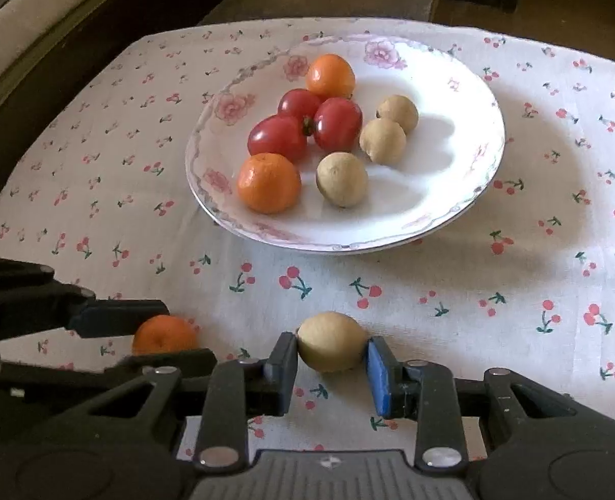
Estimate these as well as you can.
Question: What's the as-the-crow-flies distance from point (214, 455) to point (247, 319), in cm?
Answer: Point (214, 455) and point (247, 319) are 13.5cm apart.

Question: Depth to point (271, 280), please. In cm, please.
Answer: The distance between the lens and point (271, 280) is 19.9cm.

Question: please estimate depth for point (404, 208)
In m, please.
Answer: The depth of point (404, 208) is 0.194m.

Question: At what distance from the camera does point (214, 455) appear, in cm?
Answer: The estimated depth of point (214, 455) from the camera is 5.7cm.

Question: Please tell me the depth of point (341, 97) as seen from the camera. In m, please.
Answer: The distance from the camera to point (341, 97) is 0.235m.

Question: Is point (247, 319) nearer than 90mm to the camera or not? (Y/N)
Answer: N.

